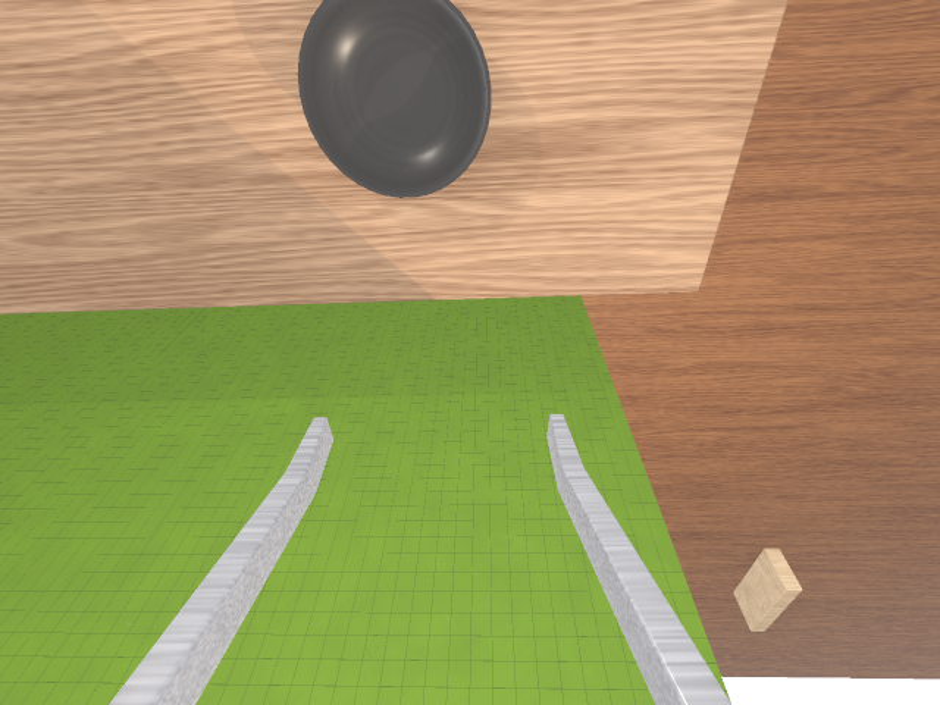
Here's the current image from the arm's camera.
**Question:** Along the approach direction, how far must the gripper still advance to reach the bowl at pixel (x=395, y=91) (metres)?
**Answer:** ~0.305m

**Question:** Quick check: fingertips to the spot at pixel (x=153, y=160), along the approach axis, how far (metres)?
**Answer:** ~0.317m

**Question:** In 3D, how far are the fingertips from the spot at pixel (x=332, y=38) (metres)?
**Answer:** ~0.320m

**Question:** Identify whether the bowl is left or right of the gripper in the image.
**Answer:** Left

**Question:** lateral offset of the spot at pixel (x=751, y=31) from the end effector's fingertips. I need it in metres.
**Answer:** Right by 0.222m

